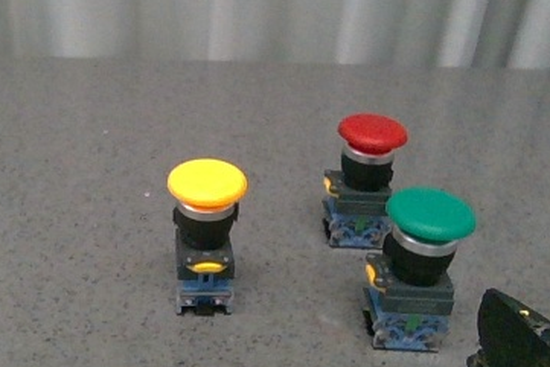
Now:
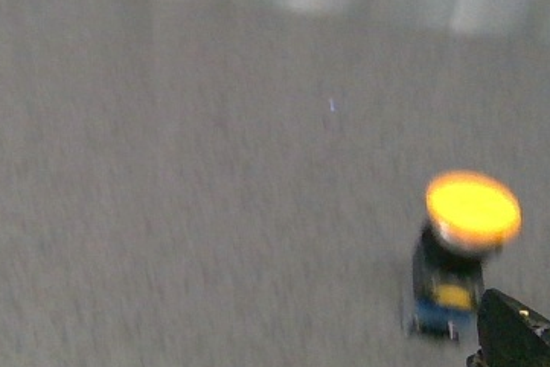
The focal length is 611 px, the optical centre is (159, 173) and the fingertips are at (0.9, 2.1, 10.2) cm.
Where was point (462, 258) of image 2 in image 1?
[209, 232]
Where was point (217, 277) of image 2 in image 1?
out of view
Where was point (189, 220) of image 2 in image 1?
out of view
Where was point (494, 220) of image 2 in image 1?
[226, 189]
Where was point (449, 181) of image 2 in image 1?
[186, 164]
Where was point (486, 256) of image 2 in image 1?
[230, 227]
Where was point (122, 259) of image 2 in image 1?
out of view
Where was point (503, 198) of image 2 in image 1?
[232, 171]
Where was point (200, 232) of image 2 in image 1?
out of view
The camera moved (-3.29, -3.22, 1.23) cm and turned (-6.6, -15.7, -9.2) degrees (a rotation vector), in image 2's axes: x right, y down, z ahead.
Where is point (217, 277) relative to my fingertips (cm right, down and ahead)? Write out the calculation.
Same point in image 1: out of view, so can't triangulate
Depth ≈ 32.4 cm
Right of the camera = (x - centre x) * depth / focal length = (217 - 159) * 32.4 / 611 = 3.1 cm
Down from the camera = (y - centre y) * depth / focal length = (277 - 173) * 32.4 / 611 = 5.5 cm
Offset = (right, down, depth) - fingertips = (3.1, 5.5, 32.4) - (0.9, 2.1, 10.2) = (2.2, 3.4, 22.2) cm
Between the fingers? no
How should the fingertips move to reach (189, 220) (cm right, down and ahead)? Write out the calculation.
Same point in image 1: out of view, so can't triangulate
Depth ≈ 36.3 cm
Right of the camera = (x - centre x) * depth / focal length = (189 - 159) * 36.3 / 611 = 1.8 cm
Down from the camera = (y - centre y) * depth / focal length = (220 - 173) * 36.3 / 611 = 2.8 cm
Offset = (right, down, depth) - fingertips = (1.8, 2.8, 36.3) - (0.9, 2.1, 10.2) = (0.9, 0.7, 26.1) cm
Between the fingers? no
